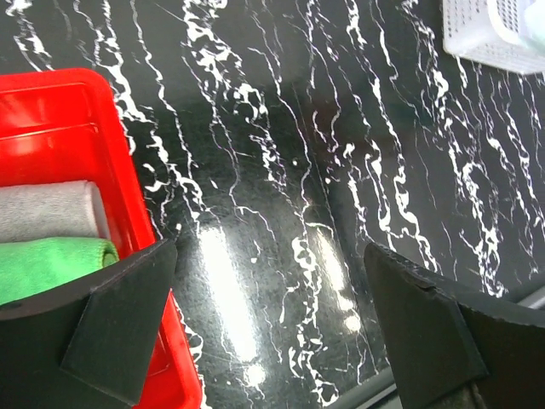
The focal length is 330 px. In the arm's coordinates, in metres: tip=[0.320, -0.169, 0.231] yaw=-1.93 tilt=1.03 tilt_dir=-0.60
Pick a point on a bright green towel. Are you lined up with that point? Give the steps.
Bright green towel: pixel (37, 266)
Spot straight below the gripper: (193, 247)
Gap right in the image ≈ -0.129 m
Gap up in the image ≈ -0.016 m
Image right, in the arm's axes = (cos(yaw), sin(yaw)) = (cos(-1.93), sin(-1.93)) = (-0.352, -0.936)
Image up, in the arm's axes = (-sin(yaw), cos(yaw)) = (0.936, -0.352)
Move = gap right · image right + gap up · image up = -0.129 · (-0.352, -0.936) + (-0.016) · (0.936, -0.352) = (0.030, 0.126) m
Goal = tip + move = (0.320, -0.169) + (0.030, 0.126) = (0.350, -0.043) m
Distance to move = √(0.030² + 0.126²) = 0.130 m
Lined up (within 0.02 m)? 0.130 ≥ 0.02, so no
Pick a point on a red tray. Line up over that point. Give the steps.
Red tray: pixel (61, 131)
Spot straight below the gripper: (193, 247)
Gap right in the image ≈ -0.129 m
Gap up in the image ≈ 0.108 m
Image right, in the arm's axes = (cos(yaw), sin(yaw)) = (cos(-1.93), sin(-1.93)) = (-0.352, -0.936)
Image up, in the arm's axes = (-sin(yaw), cos(yaw)) = (0.936, -0.352)
Move = gap right · image right + gap up · image up = -0.129 · (-0.352, -0.936) + 0.108 · (0.936, -0.352) = (0.146, 0.083) m
Goal = tip + move = (0.320, -0.169) + (0.146, 0.083) = (0.466, -0.086) m
Distance to move = √(0.146² + 0.083²) = 0.168 m
Lined up before moving (within 0.02 m)? 0.168 ≥ 0.02, so no
